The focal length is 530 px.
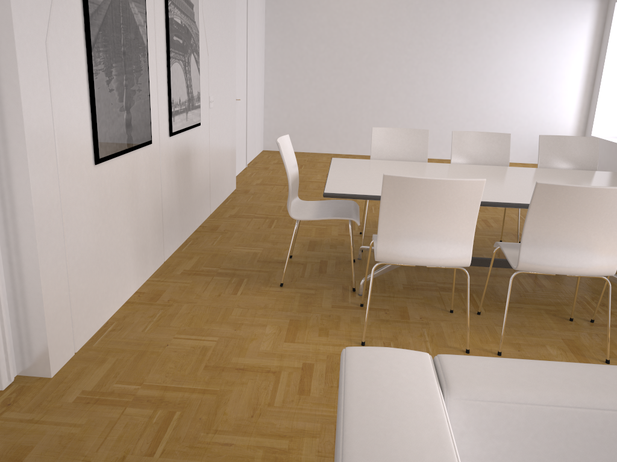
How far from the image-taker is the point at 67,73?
7.85 ft

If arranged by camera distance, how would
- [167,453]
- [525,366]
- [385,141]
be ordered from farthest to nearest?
[385,141]
[167,453]
[525,366]

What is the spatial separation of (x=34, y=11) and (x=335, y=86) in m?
6.83

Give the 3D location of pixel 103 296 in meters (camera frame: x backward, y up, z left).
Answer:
(-2.90, -0.42, 1.11)

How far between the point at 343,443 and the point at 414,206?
6.05ft

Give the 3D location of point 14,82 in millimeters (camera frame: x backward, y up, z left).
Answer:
(-2054, 528, 1132)

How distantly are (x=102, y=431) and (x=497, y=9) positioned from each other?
8159 millimetres

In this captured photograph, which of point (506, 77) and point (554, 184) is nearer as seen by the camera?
point (554, 184)

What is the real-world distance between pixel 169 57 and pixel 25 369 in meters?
2.21

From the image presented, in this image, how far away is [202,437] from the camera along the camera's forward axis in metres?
2.07

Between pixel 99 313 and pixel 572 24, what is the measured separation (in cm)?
811

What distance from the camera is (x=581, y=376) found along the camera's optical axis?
1.01 metres

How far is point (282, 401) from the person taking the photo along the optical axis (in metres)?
2.31

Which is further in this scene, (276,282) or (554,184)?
(276,282)

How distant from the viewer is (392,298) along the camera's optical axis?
133 inches

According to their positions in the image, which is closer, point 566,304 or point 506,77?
point 566,304

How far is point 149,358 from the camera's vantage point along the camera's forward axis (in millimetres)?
2602

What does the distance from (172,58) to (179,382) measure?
2296 millimetres

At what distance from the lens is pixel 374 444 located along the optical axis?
2.64ft

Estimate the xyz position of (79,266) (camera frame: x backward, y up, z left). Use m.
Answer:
(-2.61, -0.23, 1.12)

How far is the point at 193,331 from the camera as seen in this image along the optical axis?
2873 millimetres

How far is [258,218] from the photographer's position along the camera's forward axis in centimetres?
504

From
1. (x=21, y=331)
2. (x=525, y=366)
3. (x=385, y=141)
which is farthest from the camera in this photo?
(x=385, y=141)
